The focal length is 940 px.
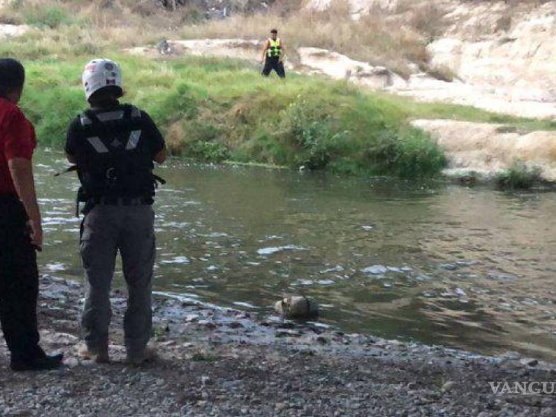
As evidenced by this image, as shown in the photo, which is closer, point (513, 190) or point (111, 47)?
point (513, 190)

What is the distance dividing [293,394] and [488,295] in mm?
5551

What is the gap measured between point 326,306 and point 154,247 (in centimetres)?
395

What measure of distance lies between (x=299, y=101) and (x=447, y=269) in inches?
536

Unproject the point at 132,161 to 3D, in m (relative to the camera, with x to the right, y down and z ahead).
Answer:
(-0.96, -0.31, 6.17)

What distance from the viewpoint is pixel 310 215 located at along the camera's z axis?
1639cm

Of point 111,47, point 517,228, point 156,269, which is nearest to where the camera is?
point 156,269

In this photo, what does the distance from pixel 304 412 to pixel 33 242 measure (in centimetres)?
205

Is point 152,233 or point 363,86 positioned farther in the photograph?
point 363,86

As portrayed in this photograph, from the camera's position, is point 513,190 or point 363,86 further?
point 363,86

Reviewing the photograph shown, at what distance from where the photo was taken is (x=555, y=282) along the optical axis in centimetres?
1184

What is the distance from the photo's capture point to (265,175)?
22.1m

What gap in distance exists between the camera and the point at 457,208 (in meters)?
17.9

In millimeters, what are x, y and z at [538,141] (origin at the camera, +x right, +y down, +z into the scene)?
(6286, -1604, 22503)

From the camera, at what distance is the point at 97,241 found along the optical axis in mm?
6203

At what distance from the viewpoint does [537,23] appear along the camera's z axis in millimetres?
35220

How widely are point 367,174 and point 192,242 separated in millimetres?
10232

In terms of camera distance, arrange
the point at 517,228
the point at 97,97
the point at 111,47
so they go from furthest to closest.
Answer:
1. the point at 111,47
2. the point at 517,228
3. the point at 97,97

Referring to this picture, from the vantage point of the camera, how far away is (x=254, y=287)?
10886 millimetres

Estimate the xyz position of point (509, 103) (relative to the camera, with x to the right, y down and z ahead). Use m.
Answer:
(6.69, -3.02, 27.01)

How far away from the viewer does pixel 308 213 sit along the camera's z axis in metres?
16.6

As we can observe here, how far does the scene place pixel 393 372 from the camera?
684 cm

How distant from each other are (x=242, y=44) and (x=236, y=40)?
0.59 meters
